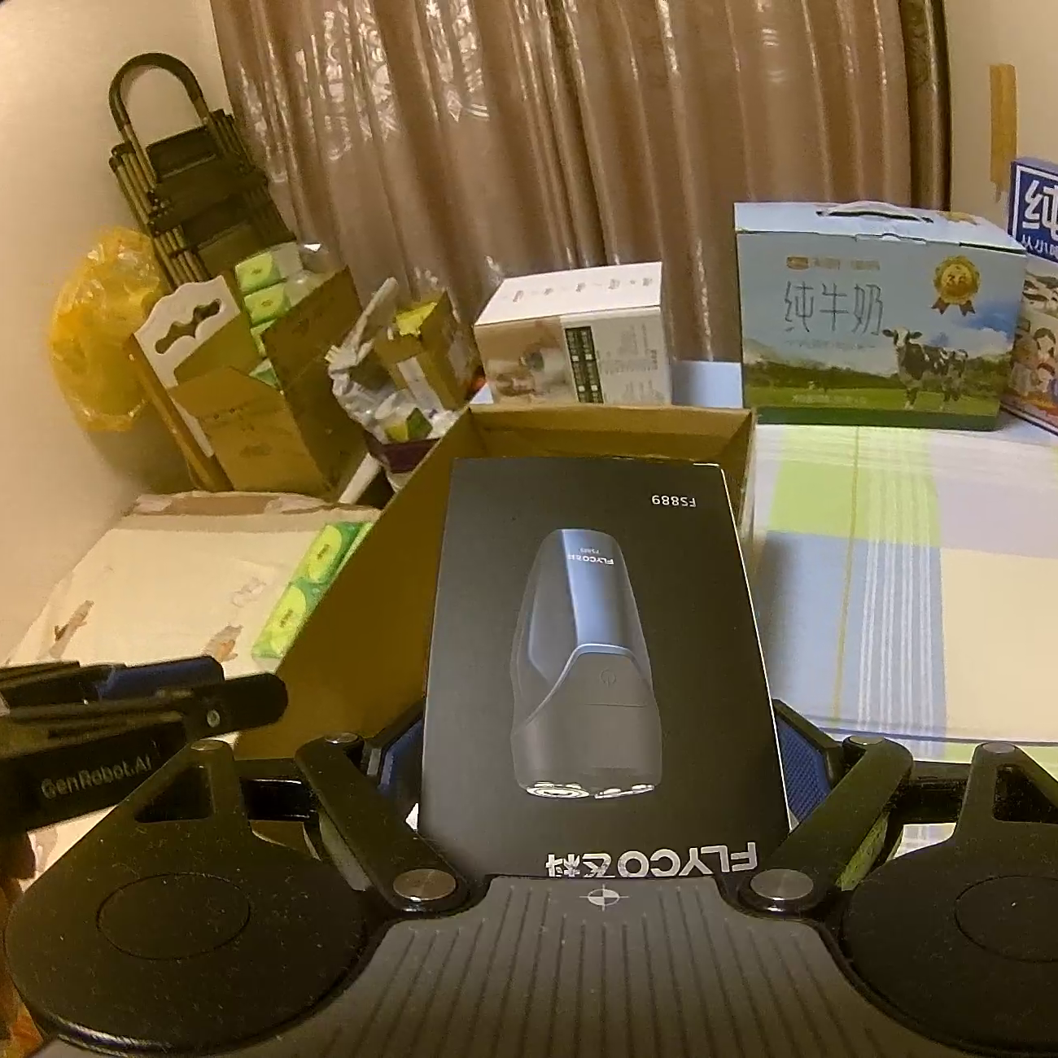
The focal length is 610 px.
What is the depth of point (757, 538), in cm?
47.6
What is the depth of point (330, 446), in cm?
114.7
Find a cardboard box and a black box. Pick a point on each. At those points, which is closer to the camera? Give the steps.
Cardboard box: at (289, 439), depth ~ 105.9 cm
Black box: at (601, 732), depth ~ 11.1 cm
Compare the depths: 11.1 < 105.9
Closer: black box
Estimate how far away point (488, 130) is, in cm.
119.9
